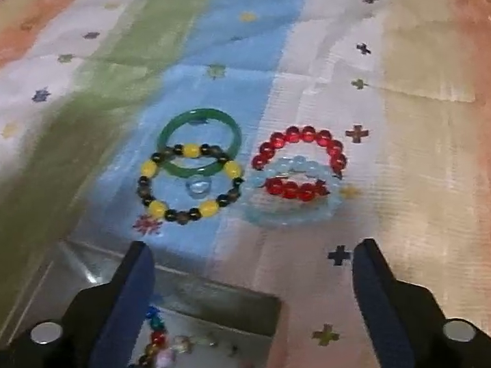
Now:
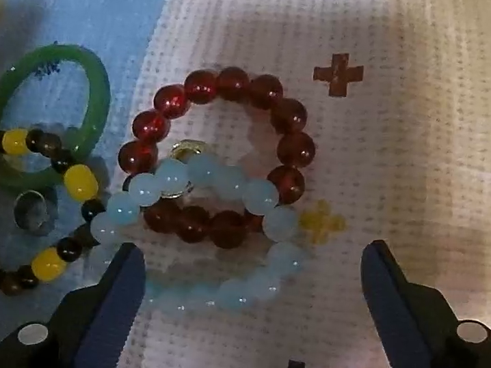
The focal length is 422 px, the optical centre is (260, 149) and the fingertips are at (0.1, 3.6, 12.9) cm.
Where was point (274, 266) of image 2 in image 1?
[327, 209]
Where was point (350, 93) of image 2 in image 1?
[362, 141]
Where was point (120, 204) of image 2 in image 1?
[253, 179]
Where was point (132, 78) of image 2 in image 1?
[254, 129]
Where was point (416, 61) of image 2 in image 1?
[393, 129]
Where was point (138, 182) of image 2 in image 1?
[264, 169]
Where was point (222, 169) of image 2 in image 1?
[307, 162]
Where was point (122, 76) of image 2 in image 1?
[248, 128]
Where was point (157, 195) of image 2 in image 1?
[276, 173]
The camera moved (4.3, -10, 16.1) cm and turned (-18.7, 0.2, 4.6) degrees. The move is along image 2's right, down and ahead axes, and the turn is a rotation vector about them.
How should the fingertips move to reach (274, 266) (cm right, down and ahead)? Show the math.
Match in image 1: (327, 209)
Lens distortion: small
Without the rotation = (327, 209) rotated by (18.7, -0.2, -4.6) degrees = (325, 64)
Shift in y = 64 − 266 = -202 px
Pixels from centre = 64 − 149 = -85 px
Depth = (focal length × move down − pixels from centre × move ahead) ÷ shift = (422 × (-10) − (-85) × 16.1) ÷ (-202) = (-4220 − (-1368.5)) ÷ (-202) = -2851.5 ÷ (-202) = 14.1 cm
Right of the camera = (x − centre x) × depth ÷ focal length = (274 − 260) × 14.1 ÷ 422 = 0.5 cm
Down from the camera = (y − centre y) × depth ÷ focal length = (266 − 149) × 14.1 ÷ 422 = 3.9 cm
Offset = (right, down, depth) − fingertips = (0.5, 3.9, 14.1) − (0.1, 3.6, 12.9) = (0.4, 0.3, 1.2) cm
Would the fingertips close on that exact spot? maybe
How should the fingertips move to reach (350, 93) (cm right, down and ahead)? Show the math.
Match in image 1: (362, 141)
Lens distortion: small
Without the rotation = (362, 141) rotated by (18.7, -0.2, -4.6) degrees = (360, -12)
Shift in y = -12 − 93 = -105 px
Pixels from centre = -12 − 149 = -161 px
Depth = (focal length × move down − pixels from centre × move ahead) ÷ shift = (422 × (-10) − (-161) × 16.1) ÷ (-105) = (-4220 − (-2592.1)) ÷ (-105) = -1627.9 ÷ (-105) = 15.5 cm
Right of the camera = (x − centre x) × depth ÷ focal length = (350 − 260) × 15.5 ÷ 422 = 3.3 cm
Down from the camera = (y − centre y) × depth ÷ focal length = (93 − 149) × 15.5 ÷ 422 = -2.1 cm
Offset = (right, down, depth) − fingertips = (3.3, -2.1, 15.5) − (0.1, 3.6, 12.9) = (3.2, -5.7, 2.6) cm
Would the fingertips close on that exact spot? no
